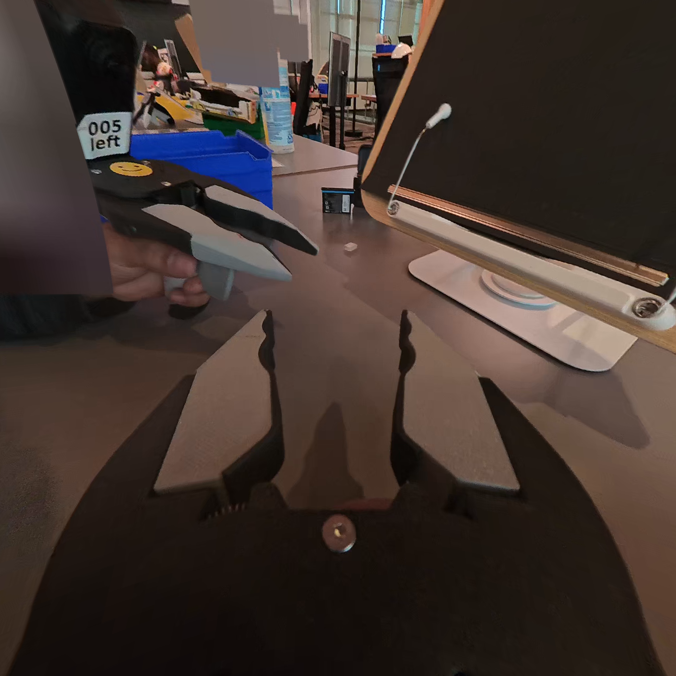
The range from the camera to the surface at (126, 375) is 23 cm.
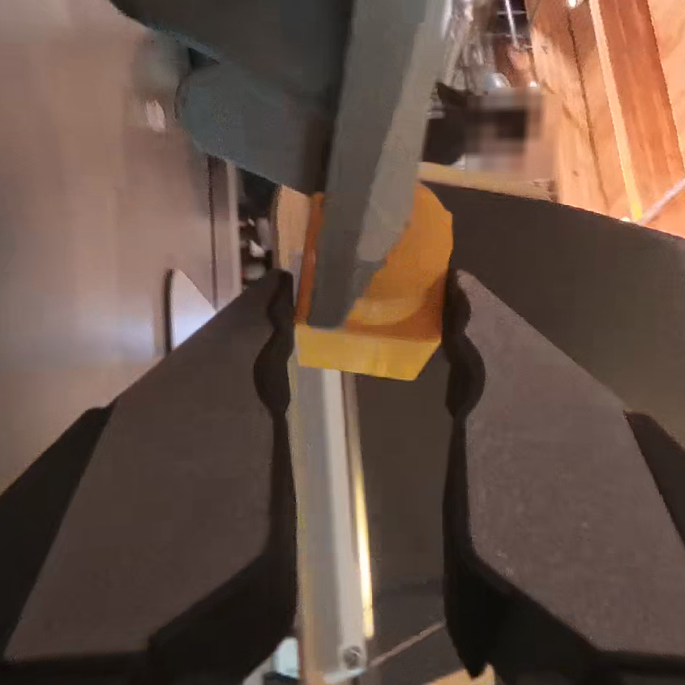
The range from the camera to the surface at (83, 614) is 7 cm.
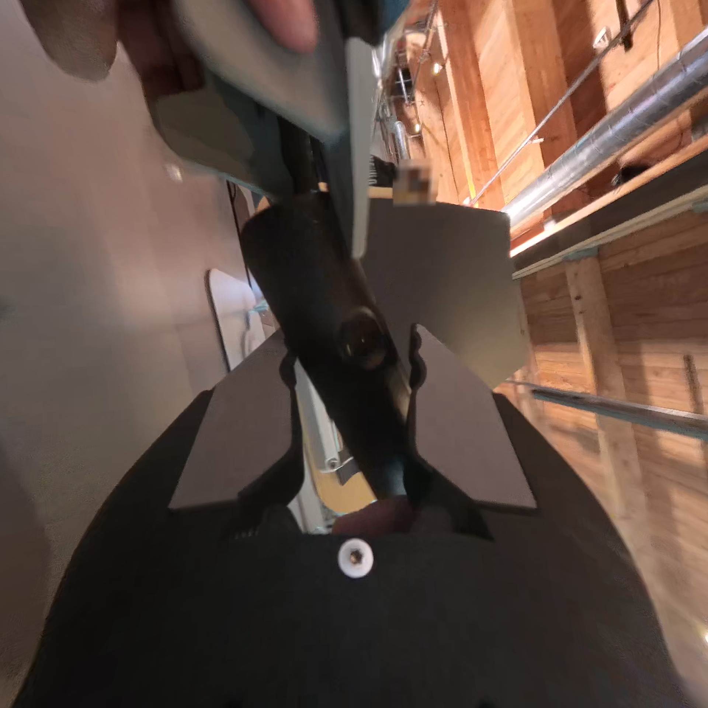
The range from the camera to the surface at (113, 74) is 22 cm.
